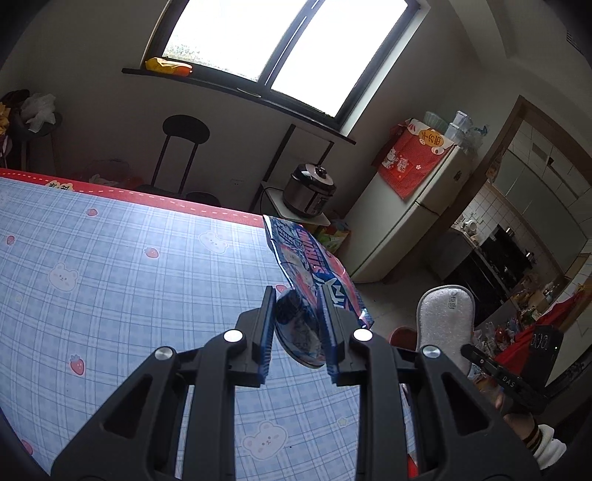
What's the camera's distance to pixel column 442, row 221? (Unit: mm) 1713 mm
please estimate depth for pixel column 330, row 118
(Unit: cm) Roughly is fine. 151 cm
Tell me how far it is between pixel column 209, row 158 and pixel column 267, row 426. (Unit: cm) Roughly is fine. 132 cm
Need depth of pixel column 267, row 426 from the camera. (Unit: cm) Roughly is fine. 24 cm
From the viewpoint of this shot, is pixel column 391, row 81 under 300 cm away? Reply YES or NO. YES
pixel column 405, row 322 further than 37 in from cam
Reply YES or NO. YES
